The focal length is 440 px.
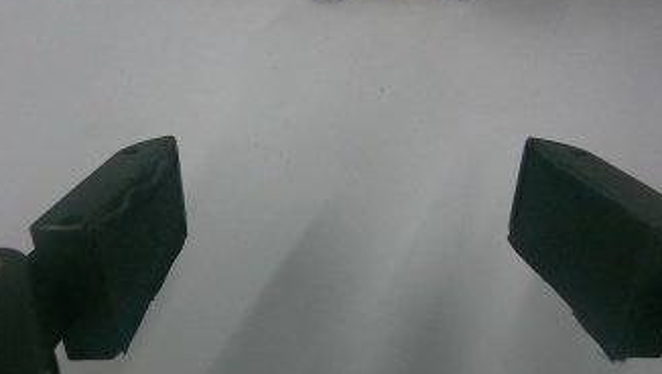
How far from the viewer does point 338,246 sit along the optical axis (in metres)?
0.131

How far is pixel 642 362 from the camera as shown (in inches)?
4.46

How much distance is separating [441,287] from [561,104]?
83 millimetres

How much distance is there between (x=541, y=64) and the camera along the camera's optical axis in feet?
0.546

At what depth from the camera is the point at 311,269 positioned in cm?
12.7

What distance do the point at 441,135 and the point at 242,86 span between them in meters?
0.075

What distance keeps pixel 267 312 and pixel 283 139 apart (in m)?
0.059

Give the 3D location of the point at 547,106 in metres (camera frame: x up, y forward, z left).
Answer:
(0.028, 0.156, -0.076)

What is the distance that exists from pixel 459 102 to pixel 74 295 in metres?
0.134

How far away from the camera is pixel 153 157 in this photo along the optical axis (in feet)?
0.285

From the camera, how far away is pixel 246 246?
0.131 m

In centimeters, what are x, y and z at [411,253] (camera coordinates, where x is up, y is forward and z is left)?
(-1.9, 13.0, -2.3)

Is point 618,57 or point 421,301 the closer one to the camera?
point 421,301

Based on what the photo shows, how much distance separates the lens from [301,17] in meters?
0.183

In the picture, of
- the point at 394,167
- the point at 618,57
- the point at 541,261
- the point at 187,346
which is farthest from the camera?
the point at 618,57

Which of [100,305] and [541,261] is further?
[541,261]

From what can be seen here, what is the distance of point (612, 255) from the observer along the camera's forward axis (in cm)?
7.7

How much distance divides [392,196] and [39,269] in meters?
0.098

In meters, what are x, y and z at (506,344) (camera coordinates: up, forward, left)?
(-0.041, 0.116, -0.046)

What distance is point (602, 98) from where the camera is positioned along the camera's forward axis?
157 millimetres

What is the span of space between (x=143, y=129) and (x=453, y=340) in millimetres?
123

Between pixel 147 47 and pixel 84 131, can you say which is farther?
pixel 147 47

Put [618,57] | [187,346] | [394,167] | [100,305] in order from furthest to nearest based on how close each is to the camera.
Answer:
[618,57] > [394,167] > [187,346] > [100,305]
